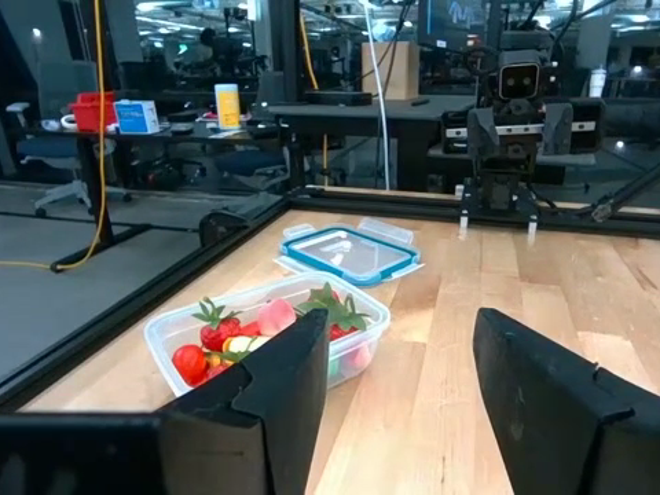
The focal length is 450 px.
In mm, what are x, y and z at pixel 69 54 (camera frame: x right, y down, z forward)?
(-2090, -1555, 3743)

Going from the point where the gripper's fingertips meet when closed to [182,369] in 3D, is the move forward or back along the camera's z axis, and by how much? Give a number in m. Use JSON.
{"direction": "forward", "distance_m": 0.216}

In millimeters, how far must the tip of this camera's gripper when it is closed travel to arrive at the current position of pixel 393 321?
345

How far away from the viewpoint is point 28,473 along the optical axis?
3.7 cm

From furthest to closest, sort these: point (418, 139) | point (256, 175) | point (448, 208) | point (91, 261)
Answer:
point (256, 175) → point (91, 261) → point (418, 139) → point (448, 208)

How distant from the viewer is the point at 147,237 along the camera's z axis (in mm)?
2998

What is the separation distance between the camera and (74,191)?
362.4cm

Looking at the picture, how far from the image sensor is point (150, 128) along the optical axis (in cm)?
214.4

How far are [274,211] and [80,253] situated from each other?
7.910 ft

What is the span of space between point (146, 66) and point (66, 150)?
98.2cm

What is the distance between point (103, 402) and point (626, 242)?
0.686m

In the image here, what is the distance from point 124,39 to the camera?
12.070 feet

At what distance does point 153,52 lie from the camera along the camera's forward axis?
12.058ft

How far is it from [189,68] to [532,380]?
13.211 ft

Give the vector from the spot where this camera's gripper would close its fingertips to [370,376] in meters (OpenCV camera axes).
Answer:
(0.016, 0.087, 0.259)

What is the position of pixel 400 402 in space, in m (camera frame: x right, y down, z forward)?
(0.055, 0.119, 0.338)

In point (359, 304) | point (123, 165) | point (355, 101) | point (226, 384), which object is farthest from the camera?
point (123, 165)

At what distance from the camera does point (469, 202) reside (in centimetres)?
73.4

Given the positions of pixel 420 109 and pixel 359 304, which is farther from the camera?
pixel 420 109

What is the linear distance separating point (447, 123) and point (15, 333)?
82.04 inches

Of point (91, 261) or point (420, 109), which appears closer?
point (420, 109)

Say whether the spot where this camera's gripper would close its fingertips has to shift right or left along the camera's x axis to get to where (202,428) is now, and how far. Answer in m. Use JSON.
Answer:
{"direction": "left", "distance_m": 0.030}

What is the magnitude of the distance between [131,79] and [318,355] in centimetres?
426.9

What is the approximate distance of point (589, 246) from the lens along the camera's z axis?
62.0 cm

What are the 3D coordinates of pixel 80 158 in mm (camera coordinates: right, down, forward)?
(-1455, -518, 2715)

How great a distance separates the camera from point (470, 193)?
2.506ft

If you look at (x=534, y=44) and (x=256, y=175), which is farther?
(x=256, y=175)
